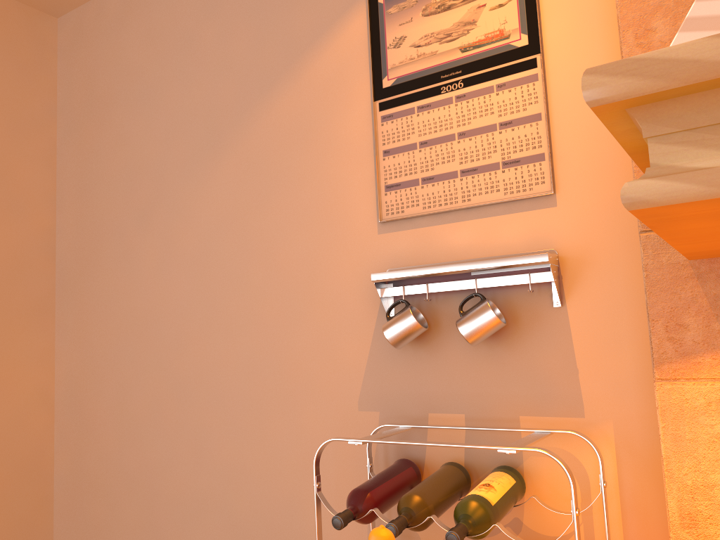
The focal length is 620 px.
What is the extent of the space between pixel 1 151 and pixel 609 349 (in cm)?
200

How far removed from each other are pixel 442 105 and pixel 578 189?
0.37m

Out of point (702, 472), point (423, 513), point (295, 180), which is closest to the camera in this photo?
point (702, 472)

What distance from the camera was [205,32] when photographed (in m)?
1.89

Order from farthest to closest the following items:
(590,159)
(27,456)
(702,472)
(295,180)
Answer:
(27,456) > (295,180) > (590,159) > (702,472)

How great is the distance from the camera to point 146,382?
6.31ft

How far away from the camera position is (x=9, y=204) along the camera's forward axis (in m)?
2.12

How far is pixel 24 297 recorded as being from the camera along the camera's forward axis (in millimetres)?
2126

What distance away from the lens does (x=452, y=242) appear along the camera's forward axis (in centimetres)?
139

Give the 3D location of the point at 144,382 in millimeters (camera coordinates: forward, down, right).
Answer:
(1927, 347, -666)

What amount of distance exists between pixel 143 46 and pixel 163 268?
0.75m

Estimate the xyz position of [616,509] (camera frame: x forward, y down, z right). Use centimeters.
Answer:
(117, 45, 48)

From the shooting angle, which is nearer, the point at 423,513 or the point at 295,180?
the point at 423,513

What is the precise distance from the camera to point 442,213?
4.63 feet

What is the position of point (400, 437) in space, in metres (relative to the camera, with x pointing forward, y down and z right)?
(1.43, 0.38, 0.09)

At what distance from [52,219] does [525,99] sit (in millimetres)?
1732

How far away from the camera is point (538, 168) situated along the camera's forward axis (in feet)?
4.25

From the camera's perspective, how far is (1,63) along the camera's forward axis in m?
2.14

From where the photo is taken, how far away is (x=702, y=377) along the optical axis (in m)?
0.98

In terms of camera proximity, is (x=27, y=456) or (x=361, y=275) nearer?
(x=361, y=275)

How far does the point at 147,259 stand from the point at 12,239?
54 cm

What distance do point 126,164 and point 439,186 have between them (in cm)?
115
